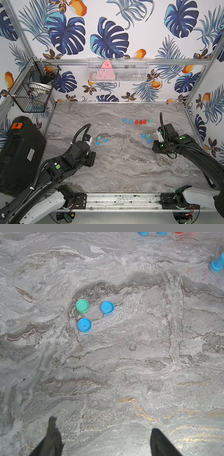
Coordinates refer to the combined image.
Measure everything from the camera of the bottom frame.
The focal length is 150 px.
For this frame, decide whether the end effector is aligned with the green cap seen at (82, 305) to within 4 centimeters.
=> no
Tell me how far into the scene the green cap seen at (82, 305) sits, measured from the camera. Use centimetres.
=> 30.7 centimeters
